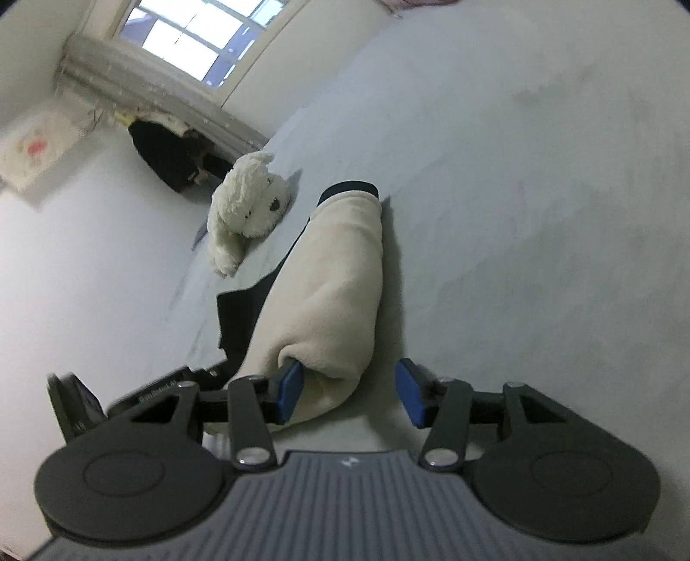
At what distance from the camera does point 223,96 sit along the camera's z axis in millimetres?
2118

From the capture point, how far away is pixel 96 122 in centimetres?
185.7

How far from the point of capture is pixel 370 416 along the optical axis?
0.171m

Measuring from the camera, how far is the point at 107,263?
5.280 feet

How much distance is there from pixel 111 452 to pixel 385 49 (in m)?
0.939

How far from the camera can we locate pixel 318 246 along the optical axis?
0.221m

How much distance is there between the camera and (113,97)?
5.861 feet

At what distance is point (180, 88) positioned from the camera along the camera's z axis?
1.956 meters

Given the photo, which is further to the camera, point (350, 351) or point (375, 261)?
point (375, 261)

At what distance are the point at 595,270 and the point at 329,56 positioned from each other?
8.005 ft

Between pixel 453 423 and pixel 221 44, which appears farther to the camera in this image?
pixel 221 44

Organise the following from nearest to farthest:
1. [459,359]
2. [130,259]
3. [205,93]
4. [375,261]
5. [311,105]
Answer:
[459,359] → [375,261] → [311,105] → [130,259] → [205,93]

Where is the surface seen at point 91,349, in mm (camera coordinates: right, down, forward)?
(-1432, 351, 1323)

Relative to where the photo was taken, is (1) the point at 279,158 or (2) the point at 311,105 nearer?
(1) the point at 279,158

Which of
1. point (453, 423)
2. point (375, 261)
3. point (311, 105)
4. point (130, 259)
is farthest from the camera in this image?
point (130, 259)

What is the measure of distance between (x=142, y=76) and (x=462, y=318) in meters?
2.883

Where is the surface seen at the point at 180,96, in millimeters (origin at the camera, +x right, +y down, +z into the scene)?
(-1338, -1508, 1945)

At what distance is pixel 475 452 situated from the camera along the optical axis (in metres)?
0.104

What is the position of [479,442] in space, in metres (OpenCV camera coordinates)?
(0.051, 0.061, 0.106)

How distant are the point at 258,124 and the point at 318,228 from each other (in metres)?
2.531

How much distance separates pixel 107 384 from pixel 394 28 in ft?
6.906

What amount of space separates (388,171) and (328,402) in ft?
0.770

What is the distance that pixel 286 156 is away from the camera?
2.590ft
